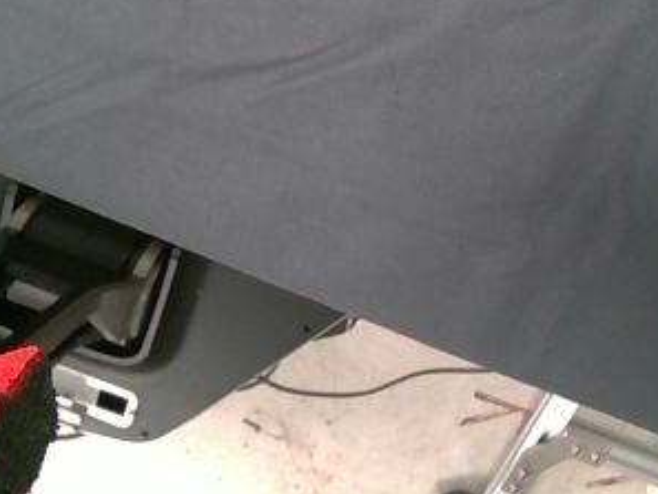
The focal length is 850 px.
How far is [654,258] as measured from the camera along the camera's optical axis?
300 millimetres

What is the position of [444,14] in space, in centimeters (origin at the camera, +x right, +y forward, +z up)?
(3.8, 27.3, 7.7)

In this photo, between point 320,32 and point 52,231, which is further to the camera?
point 52,231

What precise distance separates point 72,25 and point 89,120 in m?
0.034

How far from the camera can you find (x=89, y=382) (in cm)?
102.4

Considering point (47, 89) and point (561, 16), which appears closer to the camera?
point (561, 16)

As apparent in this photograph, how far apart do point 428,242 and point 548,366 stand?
0.224 feet

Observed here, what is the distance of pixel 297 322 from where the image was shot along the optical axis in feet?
3.272

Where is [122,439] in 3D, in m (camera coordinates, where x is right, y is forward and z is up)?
(-0.249, 1.080, -0.231)

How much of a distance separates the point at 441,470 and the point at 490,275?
1143 millimetres

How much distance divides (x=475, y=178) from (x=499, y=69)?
0.039 meters

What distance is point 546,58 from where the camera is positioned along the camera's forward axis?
275 mm

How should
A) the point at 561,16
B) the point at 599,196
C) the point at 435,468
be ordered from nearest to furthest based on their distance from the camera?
the point at 561,16, the point at 599,196, the point at 435,468

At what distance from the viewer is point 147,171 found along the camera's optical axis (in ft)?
1.010

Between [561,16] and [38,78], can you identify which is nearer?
[561,16]

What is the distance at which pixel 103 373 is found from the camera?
1.018m

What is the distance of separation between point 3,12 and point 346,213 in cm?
13.7

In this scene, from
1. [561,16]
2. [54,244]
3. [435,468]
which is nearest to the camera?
[561,16]

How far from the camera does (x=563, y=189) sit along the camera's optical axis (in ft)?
0.962

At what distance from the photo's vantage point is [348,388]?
1356 millimetres

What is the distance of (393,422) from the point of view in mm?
1368

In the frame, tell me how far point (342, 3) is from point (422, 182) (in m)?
0.068

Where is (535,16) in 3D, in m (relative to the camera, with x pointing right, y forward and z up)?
(0.067, 0.269, 0.075)
